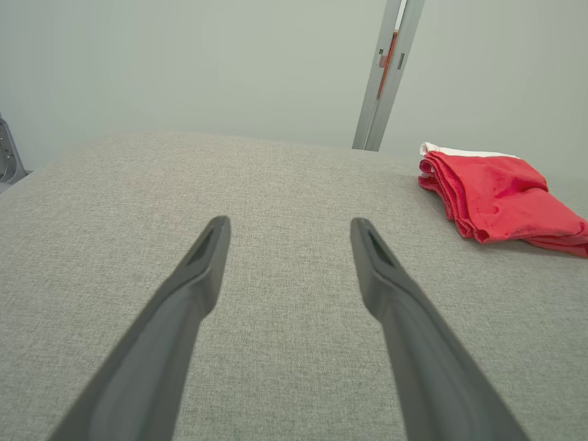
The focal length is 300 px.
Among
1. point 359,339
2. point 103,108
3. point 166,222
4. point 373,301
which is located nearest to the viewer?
point 373,301

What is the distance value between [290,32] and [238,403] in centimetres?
73.1

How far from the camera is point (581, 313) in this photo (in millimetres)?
256

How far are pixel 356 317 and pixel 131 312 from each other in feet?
0.534

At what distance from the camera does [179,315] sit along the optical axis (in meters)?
0.070

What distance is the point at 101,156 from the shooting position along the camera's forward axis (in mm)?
386

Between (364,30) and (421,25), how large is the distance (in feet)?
0.422

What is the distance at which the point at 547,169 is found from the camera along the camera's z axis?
86.8 cm

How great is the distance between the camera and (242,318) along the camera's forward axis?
0.703 ft

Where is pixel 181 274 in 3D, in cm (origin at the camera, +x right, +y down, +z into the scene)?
(-3.0, 1.4, 7.8)

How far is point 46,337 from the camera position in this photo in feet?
0.606

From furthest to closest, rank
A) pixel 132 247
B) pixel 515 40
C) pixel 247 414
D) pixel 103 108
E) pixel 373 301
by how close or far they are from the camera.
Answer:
pixel 103 108 > pixel 515 40 > pixel 132 247 > pixel 247 414 > pixel 373 301

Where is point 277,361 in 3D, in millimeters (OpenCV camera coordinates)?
(-11, 92, 196)

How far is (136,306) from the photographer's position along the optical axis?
0.209 m

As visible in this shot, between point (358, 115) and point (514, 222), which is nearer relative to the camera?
point (514, 222)

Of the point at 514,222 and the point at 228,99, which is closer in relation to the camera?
the point at 514,222

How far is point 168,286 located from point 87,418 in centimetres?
3.1

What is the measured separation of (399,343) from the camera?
2.78 inches

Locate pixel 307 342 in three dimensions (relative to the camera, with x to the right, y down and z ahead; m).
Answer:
(0.009, 0.084, 0.207)

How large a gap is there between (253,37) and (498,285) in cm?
68.7

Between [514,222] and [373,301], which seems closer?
[373,301]

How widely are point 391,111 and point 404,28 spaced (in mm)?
188

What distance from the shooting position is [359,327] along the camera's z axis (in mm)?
221
